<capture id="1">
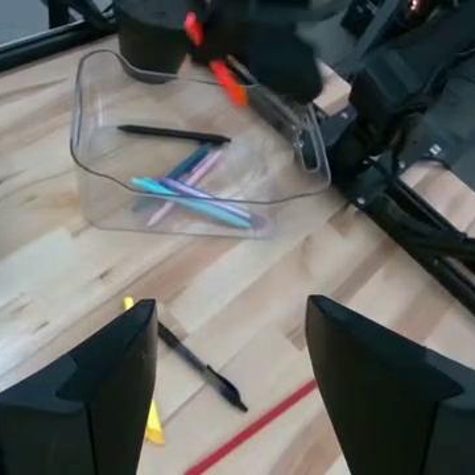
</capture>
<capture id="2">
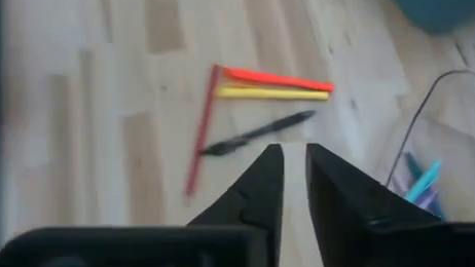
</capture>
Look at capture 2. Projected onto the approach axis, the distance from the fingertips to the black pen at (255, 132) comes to 0.259 meters.
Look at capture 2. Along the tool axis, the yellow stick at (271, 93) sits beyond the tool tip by 0.284 meters.
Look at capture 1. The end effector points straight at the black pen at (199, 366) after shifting 0.001 meters to the left and 0.198 meters down.
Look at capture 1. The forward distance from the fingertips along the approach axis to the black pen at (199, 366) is 0.249 meters.
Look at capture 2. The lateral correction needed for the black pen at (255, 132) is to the left.
